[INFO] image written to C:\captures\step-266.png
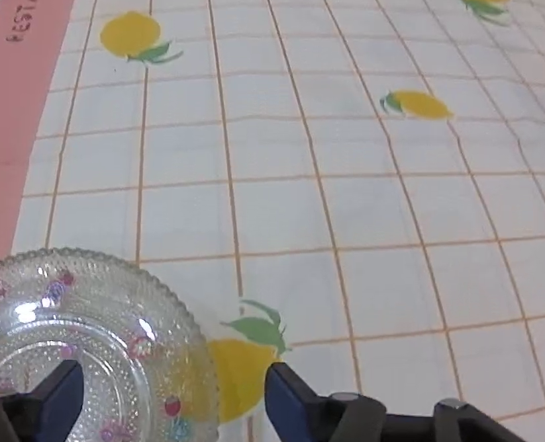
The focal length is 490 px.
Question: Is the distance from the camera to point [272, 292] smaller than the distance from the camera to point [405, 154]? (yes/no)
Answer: yes

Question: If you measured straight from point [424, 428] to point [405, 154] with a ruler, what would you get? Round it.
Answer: Roughly 9 inches.

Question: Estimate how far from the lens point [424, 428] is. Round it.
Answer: It's 3 inches away.

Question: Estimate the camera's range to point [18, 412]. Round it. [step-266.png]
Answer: I'd estimate 3 inches.

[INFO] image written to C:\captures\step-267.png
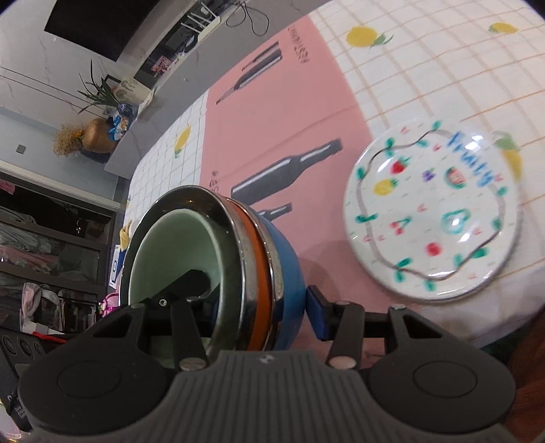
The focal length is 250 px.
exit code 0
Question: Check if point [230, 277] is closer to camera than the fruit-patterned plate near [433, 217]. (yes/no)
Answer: yes

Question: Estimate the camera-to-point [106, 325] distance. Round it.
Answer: 3 inches from the camera.

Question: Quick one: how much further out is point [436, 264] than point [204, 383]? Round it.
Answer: About 4 inches further away.

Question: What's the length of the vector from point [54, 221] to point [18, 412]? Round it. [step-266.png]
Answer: Roughly 7 inches.

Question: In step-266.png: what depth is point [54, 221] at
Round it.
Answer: Around 10 inches.

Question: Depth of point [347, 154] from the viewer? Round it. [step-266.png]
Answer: That's 11 inches.

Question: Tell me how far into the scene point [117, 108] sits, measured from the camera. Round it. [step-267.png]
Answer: 62 inches from the camera.

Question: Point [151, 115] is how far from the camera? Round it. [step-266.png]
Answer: Its depth is about 12 inches.

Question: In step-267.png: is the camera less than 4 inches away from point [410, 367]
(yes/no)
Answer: yes

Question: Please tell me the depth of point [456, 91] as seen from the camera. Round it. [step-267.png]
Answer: Somewhere near 7 inches.

